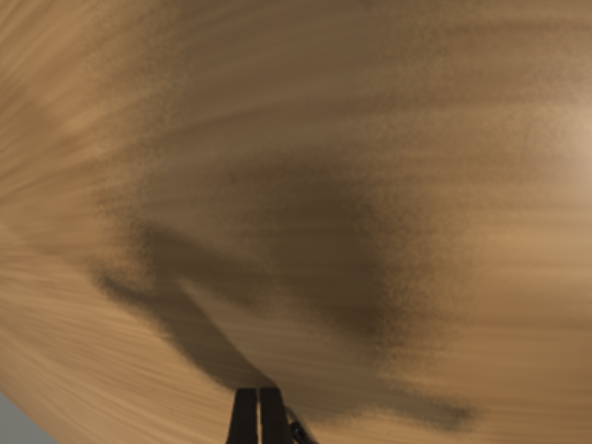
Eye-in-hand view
Query: Which object has the greater depth, the surface at 331,272 or the surface at 107,311?
Result: The surface at 107,311.
Query: I'm trying to tell which is farther from the camera, the surface at 163,306 or the surface at 107,411.
Result: The surface at 107,411.
Query: Of the two, the surface at 56,247 and the surface at 329,329, which one is farther back?
Result: The surface at 56,247.
Query: So how far away from us is the surface at 165,344 in this picture?
Result: 5.0 inches.
